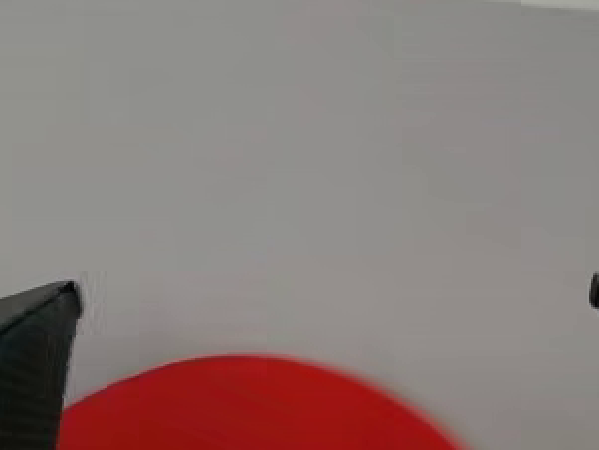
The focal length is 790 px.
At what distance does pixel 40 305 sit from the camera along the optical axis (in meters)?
0.089

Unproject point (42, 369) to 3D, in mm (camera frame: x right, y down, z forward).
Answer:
(-29, 16, 87)

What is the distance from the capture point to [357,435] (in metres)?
0.218

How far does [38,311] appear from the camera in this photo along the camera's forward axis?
0.086m

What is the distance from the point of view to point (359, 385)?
8.98 inches

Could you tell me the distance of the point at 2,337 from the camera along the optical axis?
0.246ft

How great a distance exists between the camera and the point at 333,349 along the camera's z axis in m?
0.244

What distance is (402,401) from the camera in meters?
0.231

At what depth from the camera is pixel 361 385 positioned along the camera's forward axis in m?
0.228

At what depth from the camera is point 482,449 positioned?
220 millimetres
